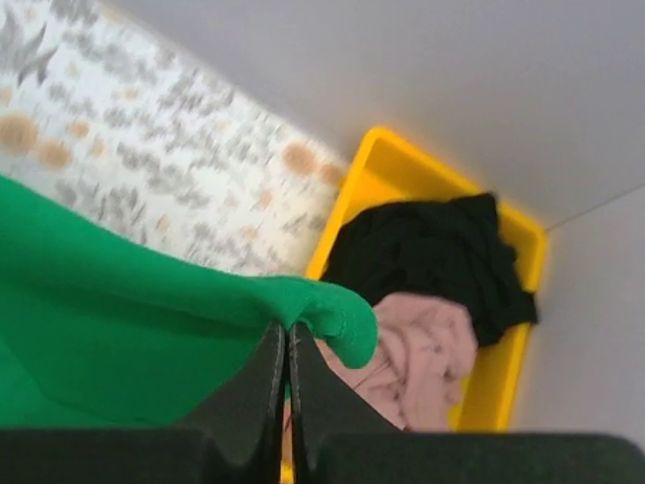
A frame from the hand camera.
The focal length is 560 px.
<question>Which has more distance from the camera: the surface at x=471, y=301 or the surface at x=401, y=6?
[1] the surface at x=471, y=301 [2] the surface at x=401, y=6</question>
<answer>1</answer>
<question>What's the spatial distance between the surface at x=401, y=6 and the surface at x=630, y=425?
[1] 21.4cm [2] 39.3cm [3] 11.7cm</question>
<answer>2</answer>
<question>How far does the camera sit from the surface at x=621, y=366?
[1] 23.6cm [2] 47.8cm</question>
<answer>2</answer>
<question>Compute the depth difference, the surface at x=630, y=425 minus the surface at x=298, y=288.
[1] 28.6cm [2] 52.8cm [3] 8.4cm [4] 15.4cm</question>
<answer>1</answer>
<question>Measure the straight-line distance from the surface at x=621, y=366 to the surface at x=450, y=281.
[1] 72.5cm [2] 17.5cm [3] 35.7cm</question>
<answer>2</answer>
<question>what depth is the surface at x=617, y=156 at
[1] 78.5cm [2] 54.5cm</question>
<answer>2</answer>
